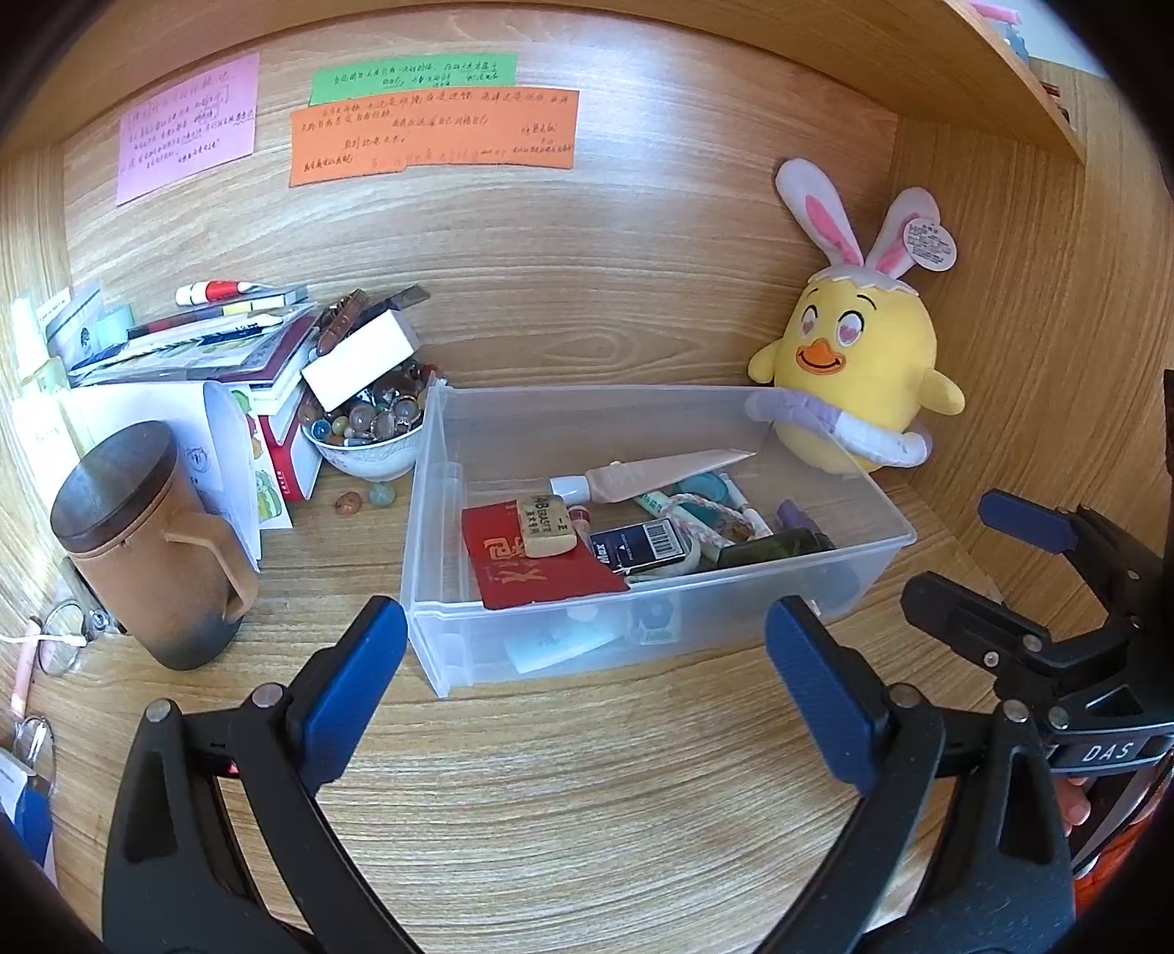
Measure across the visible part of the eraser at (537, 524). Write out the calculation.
True size ≈ 2.4 cm
Opposite edges: (519, 528), (569, 519)
Size in the image = √((569 − 519)² + (528 − 519)²) = 51 px
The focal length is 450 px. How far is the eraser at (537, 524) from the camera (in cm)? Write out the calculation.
Depth = focal length × true size ÷ size in the image = 450 × 2.4 ÷ 51 = 21.2 cm
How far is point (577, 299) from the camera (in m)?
0.341
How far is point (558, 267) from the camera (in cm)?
32.2
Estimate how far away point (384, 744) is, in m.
0.167
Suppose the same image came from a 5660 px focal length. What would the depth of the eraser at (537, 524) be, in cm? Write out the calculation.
Depth = focal length × true size ÷ size in the image = 5660 × 2.4 ÷ 51 = 266.4 cm
